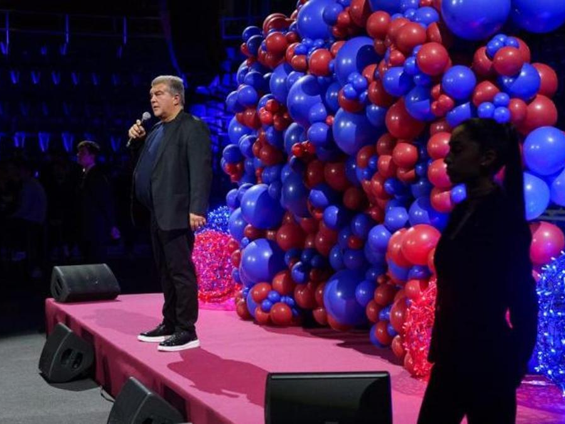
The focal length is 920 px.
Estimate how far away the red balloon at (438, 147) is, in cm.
407.8
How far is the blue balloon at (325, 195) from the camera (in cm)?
512.1
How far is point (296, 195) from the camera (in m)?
5.32
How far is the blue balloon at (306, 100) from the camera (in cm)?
509.0
